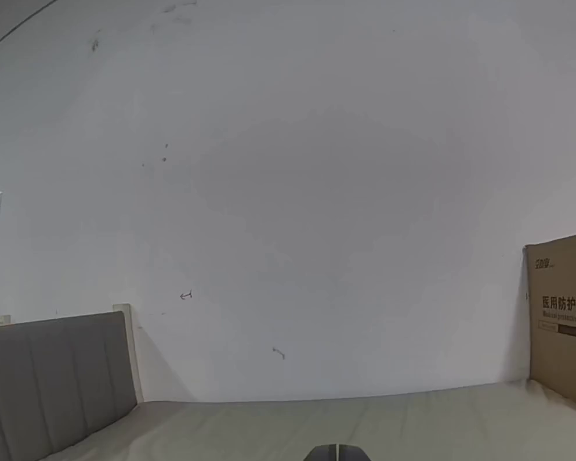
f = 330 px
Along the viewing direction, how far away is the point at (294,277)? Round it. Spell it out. one hundred twelve centimetres
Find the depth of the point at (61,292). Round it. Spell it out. one hundred twenty-seven centimetres
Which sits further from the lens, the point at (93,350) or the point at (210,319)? the point at (210,319)
